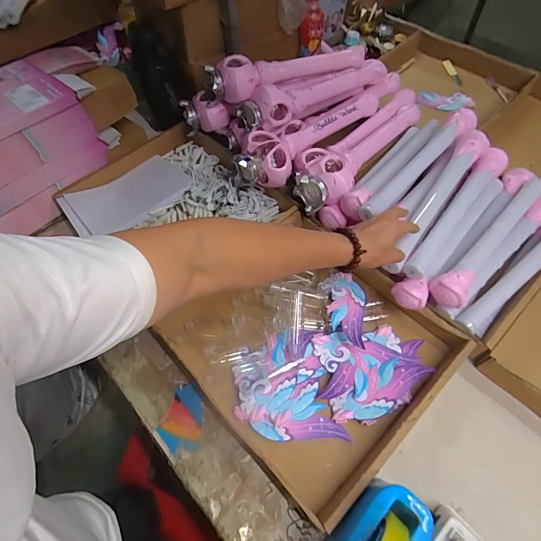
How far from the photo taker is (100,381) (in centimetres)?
125.6

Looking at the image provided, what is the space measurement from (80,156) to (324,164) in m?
0.488

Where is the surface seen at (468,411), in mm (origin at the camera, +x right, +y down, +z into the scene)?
(311, 222, 554)

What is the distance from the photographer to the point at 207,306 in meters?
0.634

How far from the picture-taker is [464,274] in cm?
54.1

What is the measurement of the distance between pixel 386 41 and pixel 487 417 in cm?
110.2

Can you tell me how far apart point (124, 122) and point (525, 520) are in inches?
39.88

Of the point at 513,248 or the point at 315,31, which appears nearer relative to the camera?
the point at 513,248

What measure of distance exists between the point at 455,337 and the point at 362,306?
0.159 metres

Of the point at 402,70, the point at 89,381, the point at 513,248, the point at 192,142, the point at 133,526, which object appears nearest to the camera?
the point at 513,248

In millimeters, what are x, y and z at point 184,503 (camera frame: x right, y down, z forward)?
(-194, 524, 792)

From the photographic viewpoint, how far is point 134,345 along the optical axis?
0.603 metres

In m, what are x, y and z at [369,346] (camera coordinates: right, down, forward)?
(0.164, 0.125, 0.582)

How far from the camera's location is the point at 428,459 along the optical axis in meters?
0.512

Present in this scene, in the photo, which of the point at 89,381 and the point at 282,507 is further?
the point at 89,381

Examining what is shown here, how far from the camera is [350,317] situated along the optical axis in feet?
1.919

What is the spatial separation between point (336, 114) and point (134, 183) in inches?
18.41

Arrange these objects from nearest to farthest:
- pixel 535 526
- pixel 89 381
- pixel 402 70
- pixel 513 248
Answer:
pixel 535 526 → pixel 513 248 → pixel 402 70 → pixel 89 381

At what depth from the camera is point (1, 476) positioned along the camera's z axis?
0.597 ft

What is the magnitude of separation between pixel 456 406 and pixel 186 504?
620 millimetres

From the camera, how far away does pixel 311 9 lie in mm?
874

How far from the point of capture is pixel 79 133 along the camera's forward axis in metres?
0.682

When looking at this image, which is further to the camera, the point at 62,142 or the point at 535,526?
the point at 62,142
